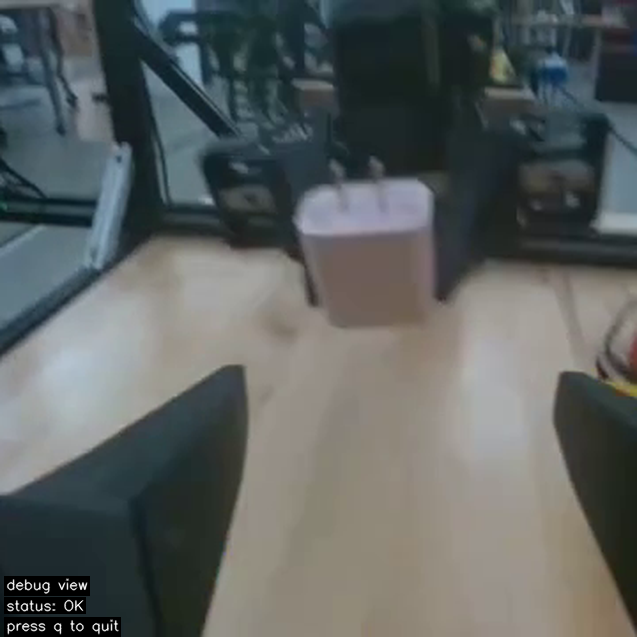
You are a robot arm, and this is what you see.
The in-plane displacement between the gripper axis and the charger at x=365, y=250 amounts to 0.009 meters left and 0.011 meters up.
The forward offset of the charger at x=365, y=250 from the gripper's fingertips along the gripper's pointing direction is 0.085 meters.
